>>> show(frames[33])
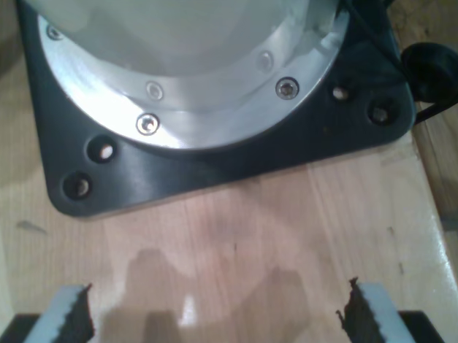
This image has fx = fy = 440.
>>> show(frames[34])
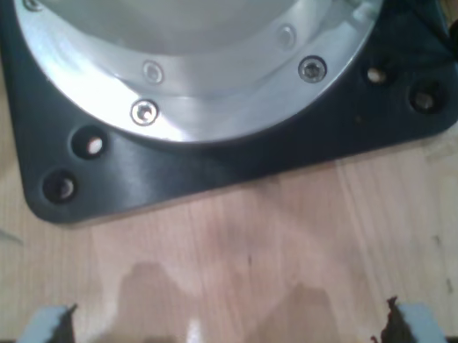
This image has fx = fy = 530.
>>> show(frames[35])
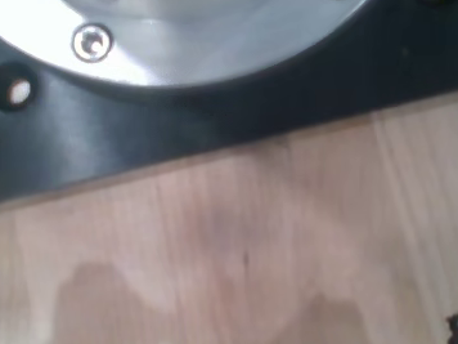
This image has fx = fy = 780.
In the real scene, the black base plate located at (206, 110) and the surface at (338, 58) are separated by 31 mm, point to point.
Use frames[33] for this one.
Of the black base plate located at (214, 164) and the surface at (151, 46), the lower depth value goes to the surface at (151, 46).
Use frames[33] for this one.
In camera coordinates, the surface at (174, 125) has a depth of 166 mm.
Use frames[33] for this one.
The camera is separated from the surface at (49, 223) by 181 mm.
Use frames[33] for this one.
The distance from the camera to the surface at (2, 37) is 196 mm.
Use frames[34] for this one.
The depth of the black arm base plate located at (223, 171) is 174 mm.
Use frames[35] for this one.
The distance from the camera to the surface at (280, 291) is 173 mm.
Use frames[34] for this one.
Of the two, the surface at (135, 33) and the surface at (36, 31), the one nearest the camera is the surface at (135, 33).
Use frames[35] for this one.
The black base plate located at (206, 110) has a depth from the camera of 174 mm.
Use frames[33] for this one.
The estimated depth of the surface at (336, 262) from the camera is 168 mm.
